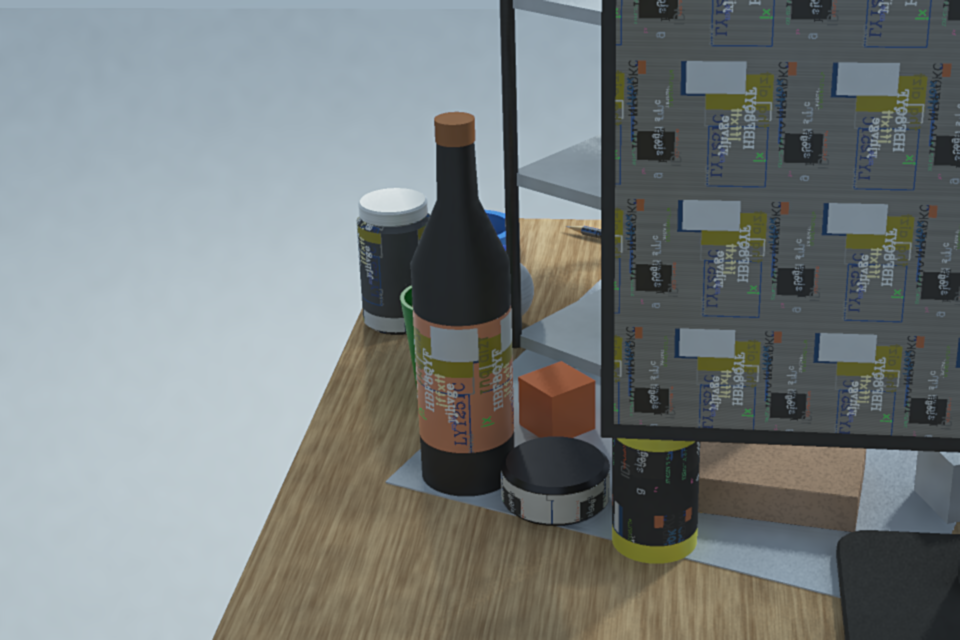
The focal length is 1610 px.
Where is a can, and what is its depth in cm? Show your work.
Location: (555, 481)
Opposite edges: (501, 481), (609, 481)
Apparent size = 609 - 501 = 108 px
Actual size: about 8.3 cm
Depth = focal length * actual size / apparent size = 1610 * 8.3 / 108 = 123.7 cm
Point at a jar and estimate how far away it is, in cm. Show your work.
Location: (388, 253)
Opposite edges: (380, 332), (396, 188)
Apparent size = sqrt((396 - 380)^2 + (332 - 188)^2) = 145 px
Actual size: about 13.8 cm
Depth = focal length * actual size / apparent size = 1610 * 13.8 / 145 = 153.2 cm
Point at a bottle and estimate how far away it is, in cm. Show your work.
Location: (462, 326)
Opposite edges: (454, 112), (469, 496)
Apparent size = sqrt((469 - 454)^2 + (496 - 112)^2) = 384 px
Actual size: about 30.7 cm
Depth = focal length * actual size / apparent size = 1610 * 30.7 / 384 = 128.7 cm
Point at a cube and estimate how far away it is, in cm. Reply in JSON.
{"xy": [557, 401], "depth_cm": 132.6}
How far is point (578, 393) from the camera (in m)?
1.34
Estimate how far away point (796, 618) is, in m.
1.12
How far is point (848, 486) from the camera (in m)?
1.21
